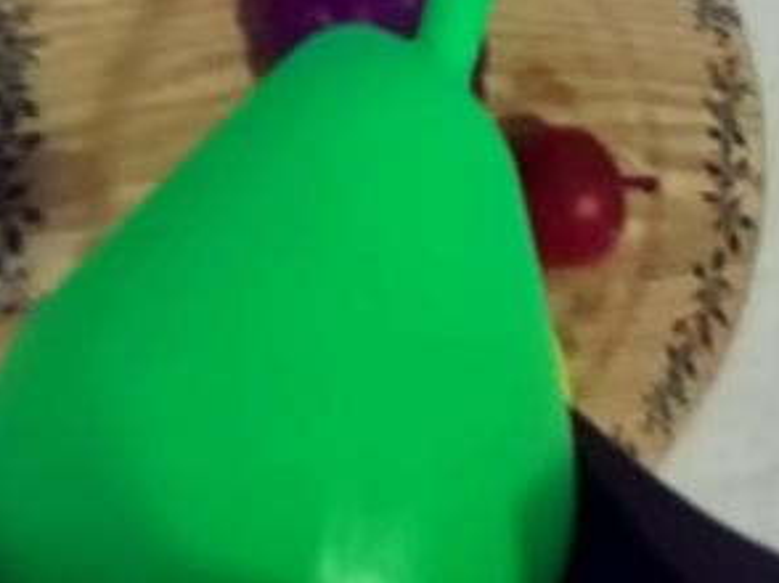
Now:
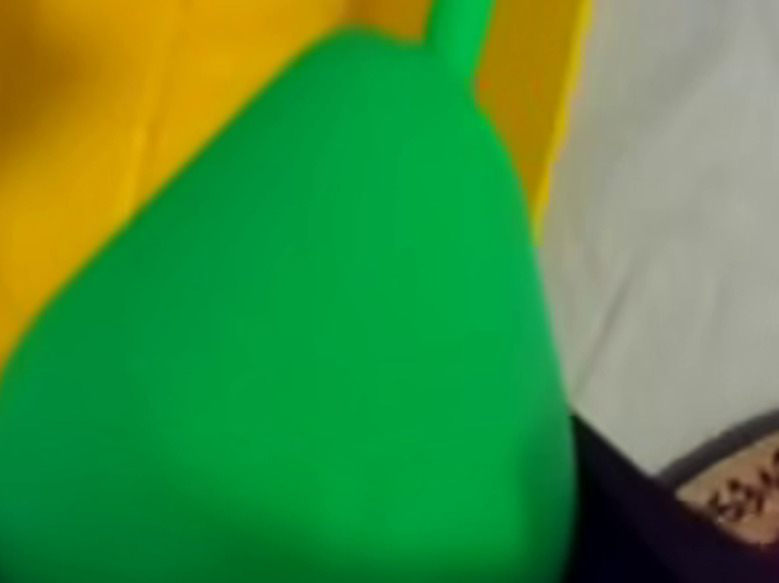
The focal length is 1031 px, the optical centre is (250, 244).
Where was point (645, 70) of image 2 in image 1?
out of view
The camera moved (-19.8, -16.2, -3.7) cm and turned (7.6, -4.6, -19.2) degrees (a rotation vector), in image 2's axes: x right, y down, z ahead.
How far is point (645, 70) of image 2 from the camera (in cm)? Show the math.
In image 1: out of view, so can't triangulate
Estimated depth ≈ 36.6 cm
